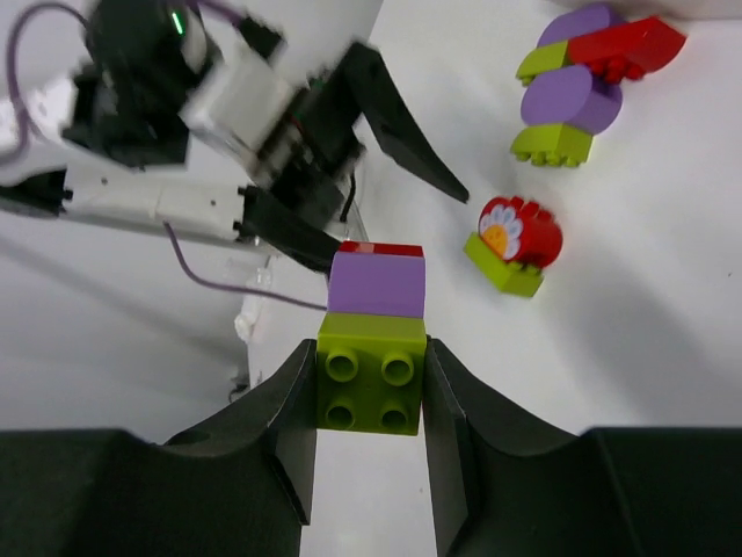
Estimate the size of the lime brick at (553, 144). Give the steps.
Actual size ≈ 5.3 cm
Edge pixels: (514, 142), (590, 147)
Size in pixels = √((590 − 514)² + (147 − 142)²) = 76 px
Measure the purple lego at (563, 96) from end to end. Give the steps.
Actual size ≈ 6.7 cm
Edge pixels: (527, 91), (621, 104)
Size in pixels = √((621 − 527)² + (104 − 91)²) = 95 px
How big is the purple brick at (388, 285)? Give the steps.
Actual size ≈ 3.1 cm
Edge pixels: (329, 281), (424, 288)
Size in pixels = √((424 − 329)² + (288 − 281)²) = 95 px
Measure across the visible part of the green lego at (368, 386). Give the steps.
Actual size ≈ 3.4 cm
Edge pixels: (365, 432), (374, 316)
Size in pixels = √((374 − 365)² + (432 − 316)²) = 116 px
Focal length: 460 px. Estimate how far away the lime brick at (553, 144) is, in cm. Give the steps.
Distance = focal length × actual size / size in pixels = 460 × 5.3 / 76 = 32.1 cm
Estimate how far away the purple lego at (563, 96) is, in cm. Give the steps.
Distance = focal length × actual size / size in pixels = 460 × 6.7 / 95 = 32.4 cm
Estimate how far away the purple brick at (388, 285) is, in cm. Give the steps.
Distance = focal length × actual size / size in pixels = 460 × 3.1 / 95 = 15.0 cm
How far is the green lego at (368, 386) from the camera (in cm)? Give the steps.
Distance = focal length × actual size / size in pixels = 460 × 3.4 / 116 = 13.5 cm
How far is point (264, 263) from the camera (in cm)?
112.0
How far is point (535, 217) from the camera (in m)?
0.324
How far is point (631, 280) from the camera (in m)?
0.275
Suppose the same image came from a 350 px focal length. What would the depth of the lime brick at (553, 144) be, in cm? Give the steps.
Distance = focal length × actual size / size in pixels = 350 × 5.3 / 76 = 24.4 cm
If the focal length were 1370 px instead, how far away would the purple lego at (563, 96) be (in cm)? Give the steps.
Distance = focal length × actual size / size in pixels = 1370 × 6.7 / 95 = 96.6 cm
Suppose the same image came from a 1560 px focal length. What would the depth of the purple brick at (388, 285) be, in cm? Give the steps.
Distance = focal length × actual size / size in pixels = 1560 × 3.1 / 95 = 50.9 cm
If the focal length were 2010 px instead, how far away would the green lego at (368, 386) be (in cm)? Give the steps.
Distance = focal length × actual size / size in pixels = 2010 × 3.4 / 116 = 58.9 cm
